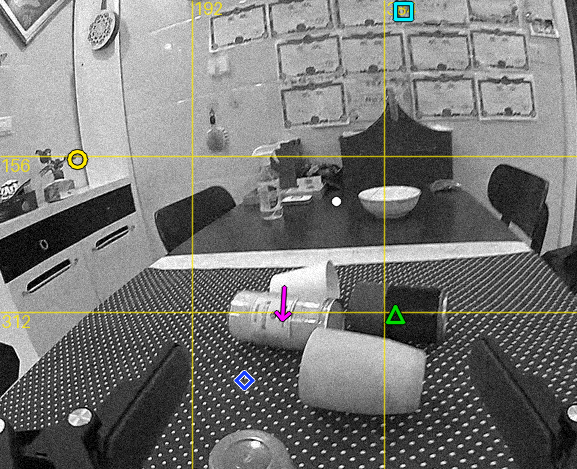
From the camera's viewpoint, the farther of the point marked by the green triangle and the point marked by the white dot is the point marked by the white dot.
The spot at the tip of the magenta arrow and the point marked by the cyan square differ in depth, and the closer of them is the spot at the tip of the magenta arrow.
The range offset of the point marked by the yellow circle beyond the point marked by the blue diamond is 1305 millimeters.
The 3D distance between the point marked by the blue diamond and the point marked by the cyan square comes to 1433 millimeters.
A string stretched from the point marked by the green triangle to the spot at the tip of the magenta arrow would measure 128 millimeters.
